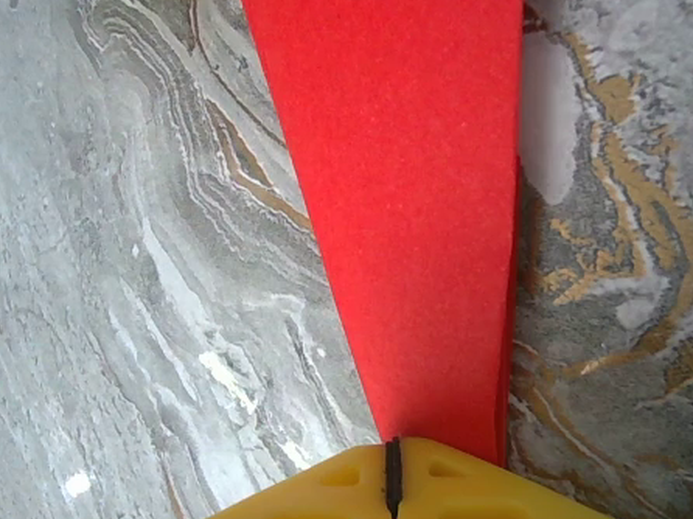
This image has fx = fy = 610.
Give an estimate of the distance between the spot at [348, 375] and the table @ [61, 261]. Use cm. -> 9.0
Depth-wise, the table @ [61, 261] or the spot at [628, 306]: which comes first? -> spot at [628, 306]
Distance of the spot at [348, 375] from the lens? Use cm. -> 10.2
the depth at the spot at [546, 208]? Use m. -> 0.077
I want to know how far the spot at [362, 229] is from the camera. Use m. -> 0.091
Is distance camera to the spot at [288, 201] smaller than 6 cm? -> no
